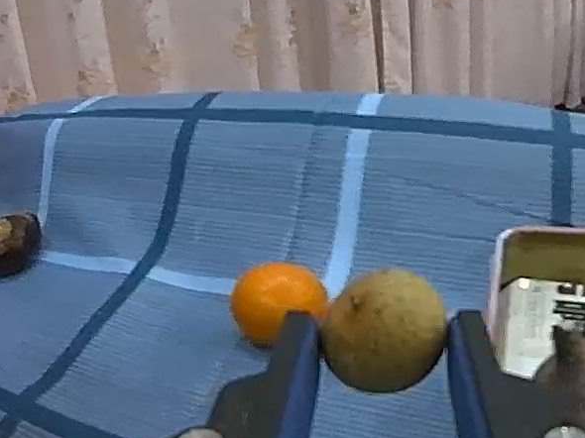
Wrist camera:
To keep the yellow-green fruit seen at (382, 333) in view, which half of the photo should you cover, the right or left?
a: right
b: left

b

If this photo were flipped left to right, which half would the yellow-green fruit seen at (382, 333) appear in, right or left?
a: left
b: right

a

